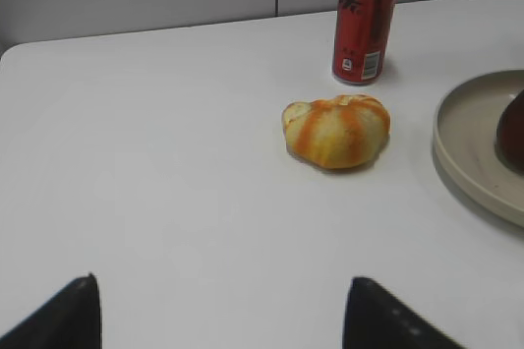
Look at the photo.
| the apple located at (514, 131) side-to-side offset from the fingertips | 25.5 centimeters right |
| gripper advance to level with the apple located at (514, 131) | 30.6 centimeters |
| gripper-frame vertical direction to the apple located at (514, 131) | down |
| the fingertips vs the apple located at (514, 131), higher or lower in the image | lower |
